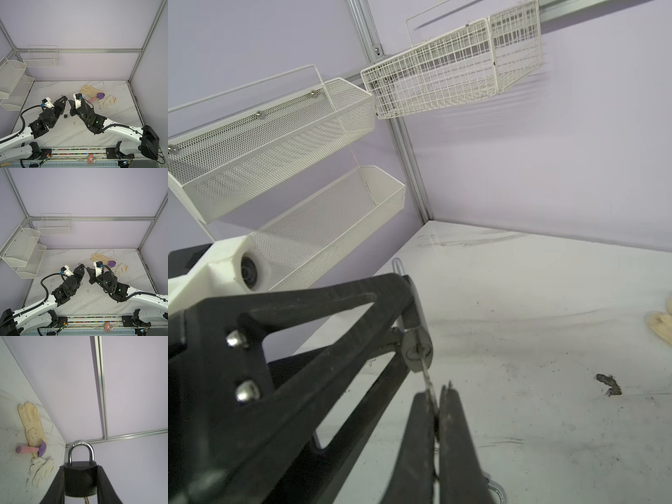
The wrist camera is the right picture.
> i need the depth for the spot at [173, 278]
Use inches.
about 5.8 in
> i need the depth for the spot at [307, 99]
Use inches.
about 22.2 in
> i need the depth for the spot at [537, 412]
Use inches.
about 14.1 in
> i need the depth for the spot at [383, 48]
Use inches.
about 25.4 in
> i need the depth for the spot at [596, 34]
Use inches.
about 15.5 in
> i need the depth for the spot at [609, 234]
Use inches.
about 21.6 in
